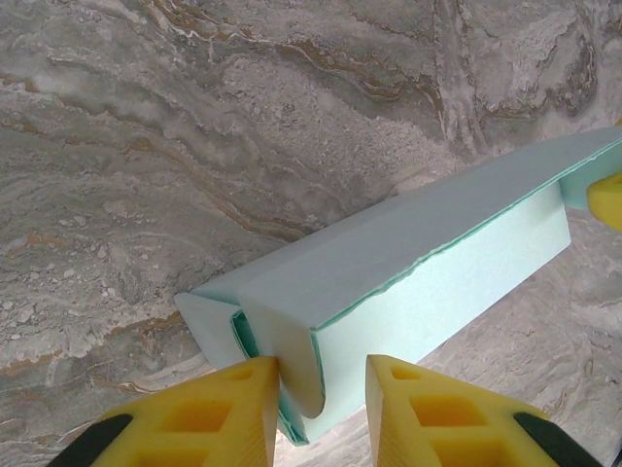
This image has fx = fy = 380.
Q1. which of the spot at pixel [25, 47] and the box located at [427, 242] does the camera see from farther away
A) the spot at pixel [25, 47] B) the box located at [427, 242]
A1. A) the spot at pixel [25, 47]

